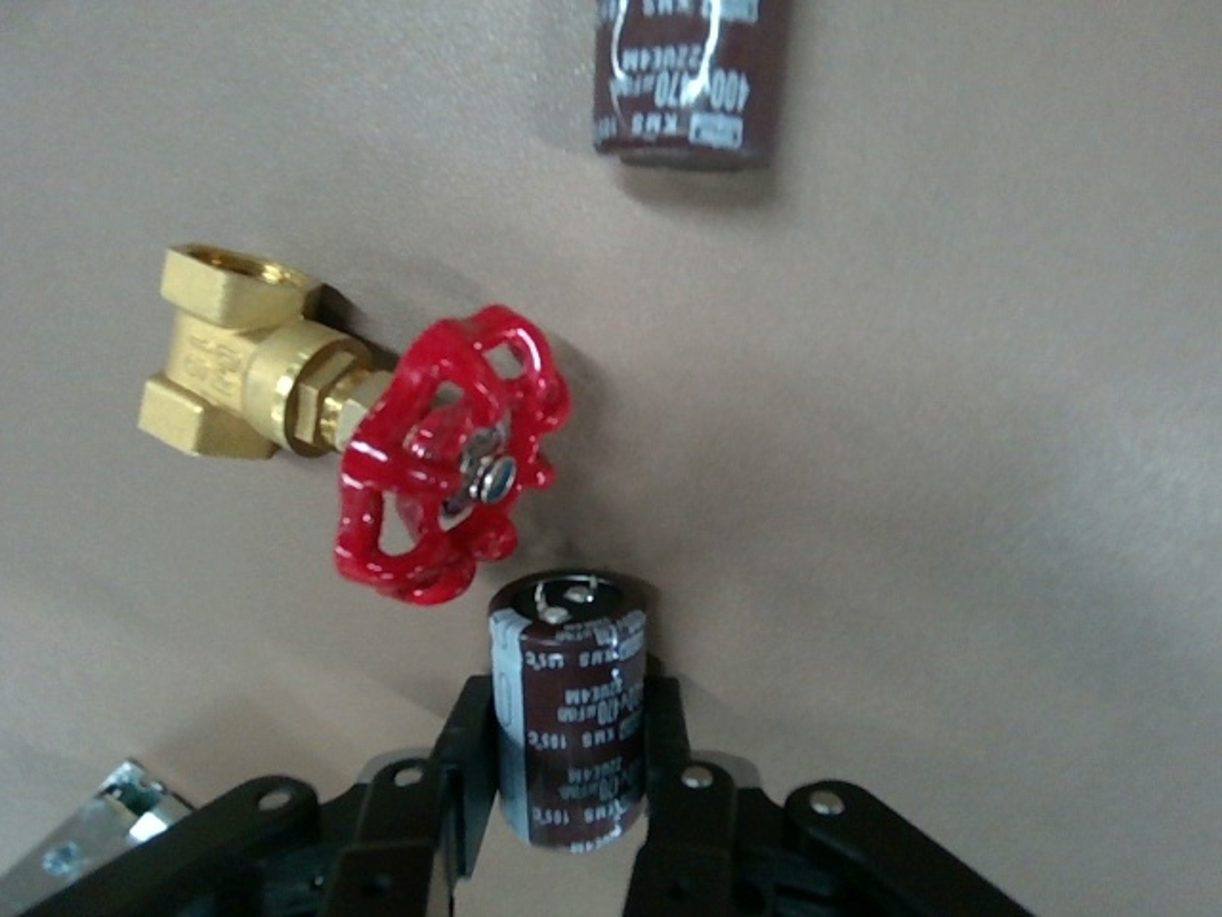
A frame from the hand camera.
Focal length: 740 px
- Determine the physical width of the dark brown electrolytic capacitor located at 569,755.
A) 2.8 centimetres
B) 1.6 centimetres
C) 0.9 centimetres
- A
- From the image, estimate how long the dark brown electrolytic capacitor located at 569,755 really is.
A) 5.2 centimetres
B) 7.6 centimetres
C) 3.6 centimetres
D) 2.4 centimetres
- A
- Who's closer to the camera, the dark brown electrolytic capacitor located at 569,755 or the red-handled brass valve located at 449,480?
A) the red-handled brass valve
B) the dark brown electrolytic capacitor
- A
